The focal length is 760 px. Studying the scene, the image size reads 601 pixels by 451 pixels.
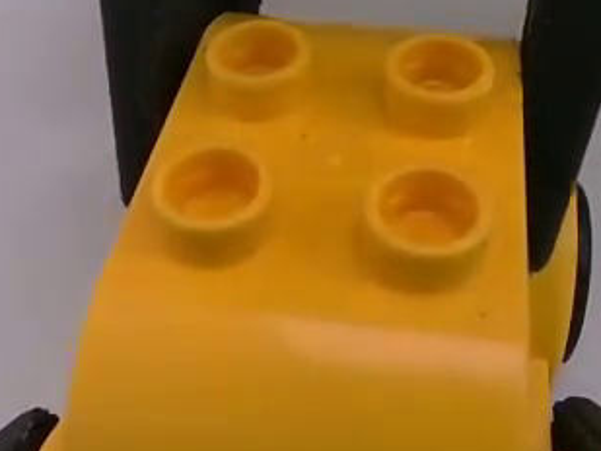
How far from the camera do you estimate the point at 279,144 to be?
0.228 feet

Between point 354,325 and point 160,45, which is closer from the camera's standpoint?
point 354,325

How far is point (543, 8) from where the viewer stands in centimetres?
7.2

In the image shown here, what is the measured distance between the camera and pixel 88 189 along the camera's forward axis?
141 millimetres

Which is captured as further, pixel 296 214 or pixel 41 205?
pixel 41 205

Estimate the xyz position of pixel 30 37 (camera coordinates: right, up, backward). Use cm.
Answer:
(-6.1, 4.2, -16.9)

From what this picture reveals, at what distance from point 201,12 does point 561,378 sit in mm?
75

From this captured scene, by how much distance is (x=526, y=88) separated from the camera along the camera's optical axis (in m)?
0.08

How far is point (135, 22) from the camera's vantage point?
8.1 centimetres

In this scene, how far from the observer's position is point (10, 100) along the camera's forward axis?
0.513ft

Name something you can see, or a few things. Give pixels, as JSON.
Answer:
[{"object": "black wheel", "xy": [580, 271]}]

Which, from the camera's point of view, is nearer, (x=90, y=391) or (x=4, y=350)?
(x=90, y=391)

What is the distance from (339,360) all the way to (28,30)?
14.2 centimetres

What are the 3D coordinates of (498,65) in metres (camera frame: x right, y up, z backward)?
(0.020, 0.016, -0.075)

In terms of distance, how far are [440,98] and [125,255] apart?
0.102 ft

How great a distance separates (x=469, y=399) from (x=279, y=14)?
132 millimetres

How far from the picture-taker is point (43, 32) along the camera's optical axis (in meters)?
0.17

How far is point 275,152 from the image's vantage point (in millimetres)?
69
